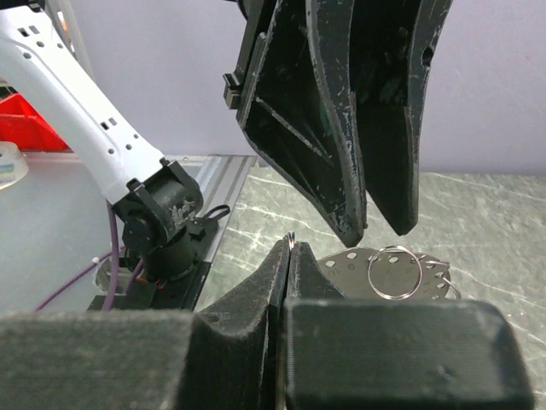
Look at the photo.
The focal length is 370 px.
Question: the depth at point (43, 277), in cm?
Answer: about 51.9cm

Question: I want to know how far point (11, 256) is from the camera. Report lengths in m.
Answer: about 0.558m

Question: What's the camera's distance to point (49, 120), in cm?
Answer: about 38.9cm

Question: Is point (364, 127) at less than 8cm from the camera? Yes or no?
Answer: no

